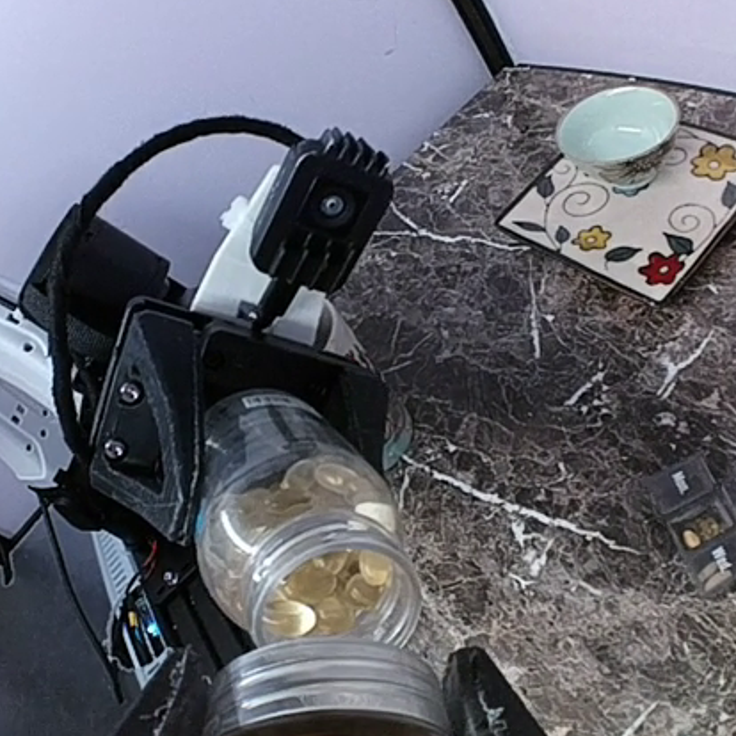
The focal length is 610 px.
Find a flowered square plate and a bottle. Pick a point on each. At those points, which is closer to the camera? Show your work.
Flowered square plate: at (644, 239), depth ≈ 46.5 cm
Bottle: at (299, 550), depth ≈ 12.3 cm
Comparison: 12.3 < 46.5
Closer: bottle
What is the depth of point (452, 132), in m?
0.747
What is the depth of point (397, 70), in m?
0.763
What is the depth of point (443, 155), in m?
0.724
